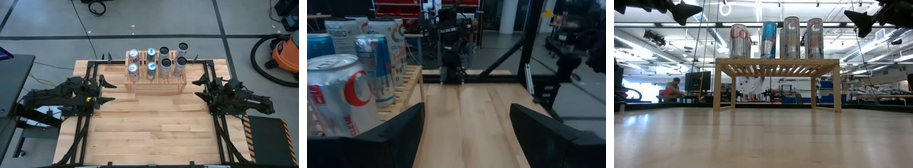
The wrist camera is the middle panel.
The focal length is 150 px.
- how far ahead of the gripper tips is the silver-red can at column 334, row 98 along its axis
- approximately 5.0cm
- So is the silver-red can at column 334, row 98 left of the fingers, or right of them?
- left
